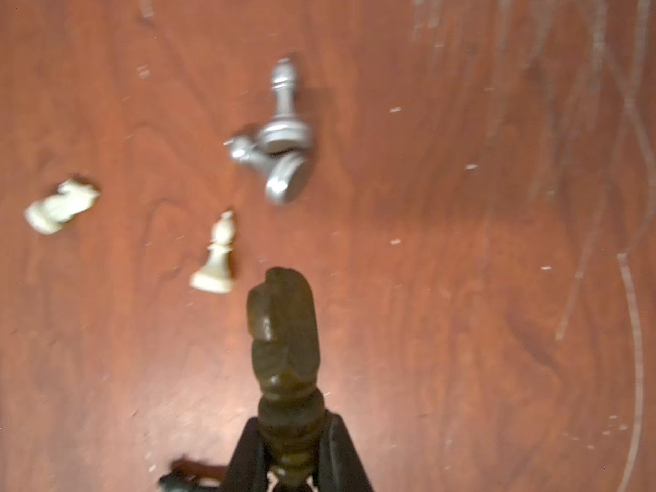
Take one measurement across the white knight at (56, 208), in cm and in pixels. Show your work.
Real size ~ 4.1 cm
Opposite edges: (32, 226), (92, 184)
Apparent size = sqrt((92 - 32)**2 + (226 - 184)**2) = 73 px
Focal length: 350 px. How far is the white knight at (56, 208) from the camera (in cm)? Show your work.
Depth = focal length * real size / apparent size = 350 * 4.1 / 73 = 19.7 cm
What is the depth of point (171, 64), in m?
0.180
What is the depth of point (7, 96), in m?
0.196
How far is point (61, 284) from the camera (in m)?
0.200
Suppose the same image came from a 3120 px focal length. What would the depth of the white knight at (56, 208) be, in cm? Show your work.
Depth = focal length * real size / apparent size = 3120 * 4.1 / 73 = 175.2 cm
